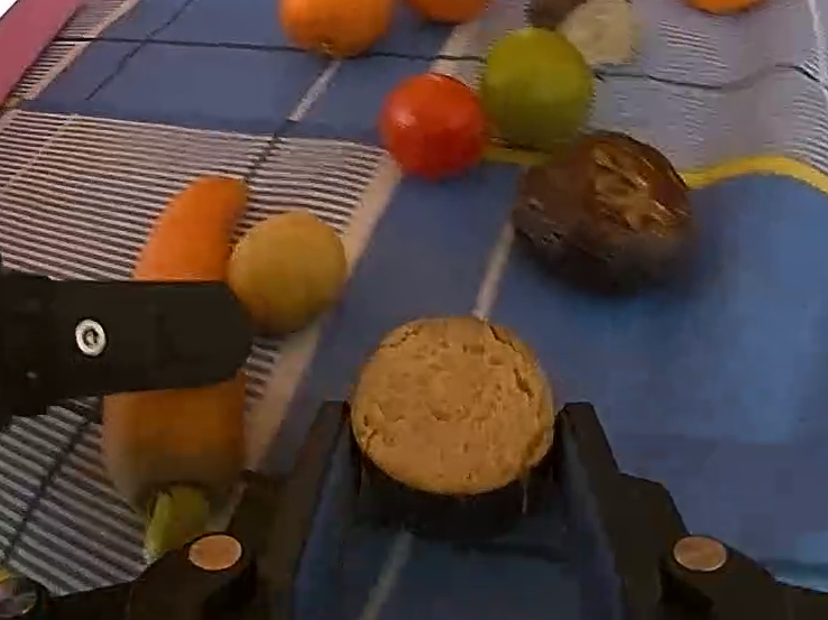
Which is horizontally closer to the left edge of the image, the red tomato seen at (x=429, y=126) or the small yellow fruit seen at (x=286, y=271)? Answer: The small yellow fruit.
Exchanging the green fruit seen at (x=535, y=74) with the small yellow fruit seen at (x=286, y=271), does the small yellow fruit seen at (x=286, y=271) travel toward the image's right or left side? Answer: Right.
